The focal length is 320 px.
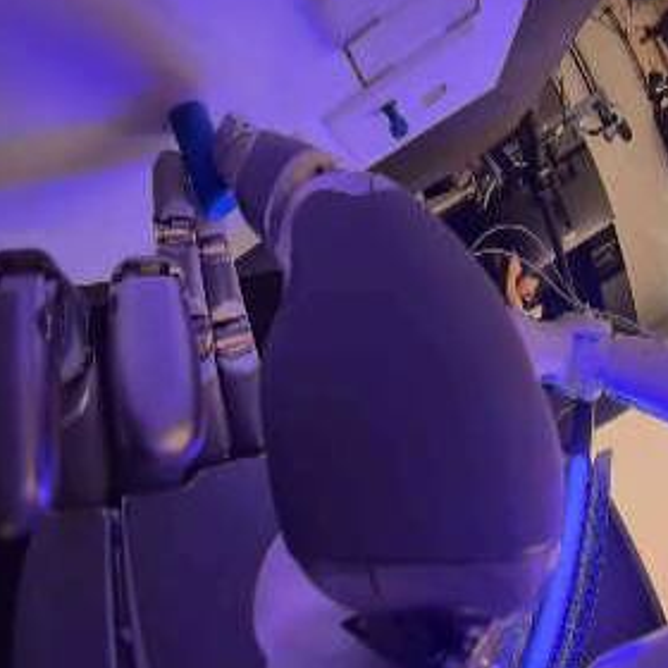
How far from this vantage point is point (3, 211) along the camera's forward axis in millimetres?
91

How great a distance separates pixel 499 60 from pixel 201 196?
0.28 meters

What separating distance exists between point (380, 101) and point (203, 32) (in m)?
0.14

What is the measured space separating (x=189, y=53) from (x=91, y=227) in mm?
118

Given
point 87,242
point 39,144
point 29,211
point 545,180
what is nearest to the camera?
point 39,144

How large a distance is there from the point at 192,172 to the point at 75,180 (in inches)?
2.36

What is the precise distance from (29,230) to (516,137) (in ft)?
2.80

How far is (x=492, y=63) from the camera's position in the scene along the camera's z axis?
22.7cm

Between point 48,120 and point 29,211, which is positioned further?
point 29,211

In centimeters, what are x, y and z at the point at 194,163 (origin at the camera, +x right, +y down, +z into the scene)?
(-5.4, -5.3, 11.1)

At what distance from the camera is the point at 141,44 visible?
0.07m

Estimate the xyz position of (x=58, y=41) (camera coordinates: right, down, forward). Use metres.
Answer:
(-0.078, -0.064, 0.053)

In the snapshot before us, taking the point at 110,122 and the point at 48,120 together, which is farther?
the point at 110,122

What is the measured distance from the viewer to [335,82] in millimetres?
153

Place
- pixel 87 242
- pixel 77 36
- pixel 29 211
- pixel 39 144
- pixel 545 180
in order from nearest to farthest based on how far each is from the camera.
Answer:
pixel 77 36 → pixel 39 144 → pixel 29 211 → pixel 87 242 → pixel 545 180

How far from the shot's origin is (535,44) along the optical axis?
23.5cm

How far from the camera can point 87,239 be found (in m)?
0.16

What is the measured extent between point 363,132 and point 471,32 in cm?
10.2

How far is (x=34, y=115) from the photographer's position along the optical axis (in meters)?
0.07

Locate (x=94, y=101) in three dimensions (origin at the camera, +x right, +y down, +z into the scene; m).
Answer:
(-0.083, -0.063, 0.079)

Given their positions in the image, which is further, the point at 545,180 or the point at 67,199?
the point at 545,180

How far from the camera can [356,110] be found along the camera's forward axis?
19.3cm

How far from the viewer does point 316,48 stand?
0.399ft
